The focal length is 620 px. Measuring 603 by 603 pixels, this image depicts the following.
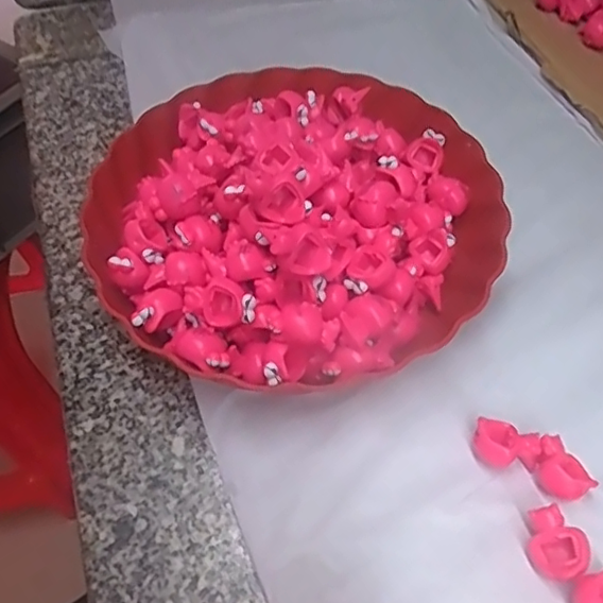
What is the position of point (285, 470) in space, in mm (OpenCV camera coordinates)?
(-9, 88, 325)

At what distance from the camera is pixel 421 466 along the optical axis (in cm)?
32.3

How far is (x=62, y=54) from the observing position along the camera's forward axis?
1.742 ft

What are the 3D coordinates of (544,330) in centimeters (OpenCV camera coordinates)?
(14.3, 1.7, 36.8)

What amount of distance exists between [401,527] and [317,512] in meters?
0.042

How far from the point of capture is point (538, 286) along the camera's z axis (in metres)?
0.385

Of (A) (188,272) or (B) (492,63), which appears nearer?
(A) (188,272)

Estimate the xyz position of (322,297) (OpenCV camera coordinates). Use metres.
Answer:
(0.011, -0.002, 0.329)

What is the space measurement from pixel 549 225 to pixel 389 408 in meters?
0.178

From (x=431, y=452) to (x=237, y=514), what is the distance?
0.106 m

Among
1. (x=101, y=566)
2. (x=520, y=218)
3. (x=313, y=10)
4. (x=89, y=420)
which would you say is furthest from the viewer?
(x=313, y=10)

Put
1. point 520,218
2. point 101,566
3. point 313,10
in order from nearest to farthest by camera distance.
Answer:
point 101,566 → point 520,218 → point 313,10

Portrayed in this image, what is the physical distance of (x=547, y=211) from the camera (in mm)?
425

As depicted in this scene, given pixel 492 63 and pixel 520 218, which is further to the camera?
pixel 492 63

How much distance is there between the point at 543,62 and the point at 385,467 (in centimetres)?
37.8

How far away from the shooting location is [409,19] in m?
0.546

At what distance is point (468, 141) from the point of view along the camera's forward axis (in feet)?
1.324

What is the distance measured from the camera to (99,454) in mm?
338

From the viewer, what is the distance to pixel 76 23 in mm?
557

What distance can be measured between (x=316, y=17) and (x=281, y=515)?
1.408ft

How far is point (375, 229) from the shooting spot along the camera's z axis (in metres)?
0.343

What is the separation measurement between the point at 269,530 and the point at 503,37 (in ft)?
1.469
